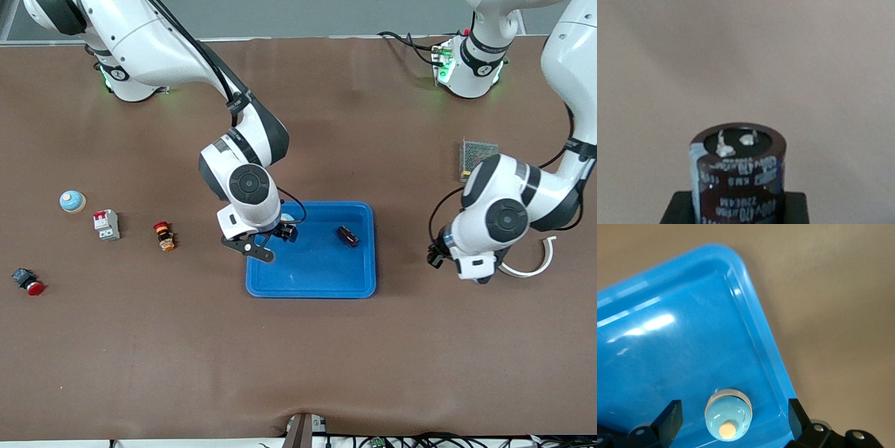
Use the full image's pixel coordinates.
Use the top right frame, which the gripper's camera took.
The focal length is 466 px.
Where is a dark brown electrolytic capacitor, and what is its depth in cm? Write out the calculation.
Location: (737, 206)
Edge pixels: (694, 208), (784, 208)
Size in the image = 784 - 694 = 90 px
True size ≈ 2.8 cm
Depth = focal length · true size / size in the image = 466 · 2.8 / 90 = 14.5 cm
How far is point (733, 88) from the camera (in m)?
0.243
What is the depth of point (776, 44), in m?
0.234
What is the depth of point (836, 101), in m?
0.237
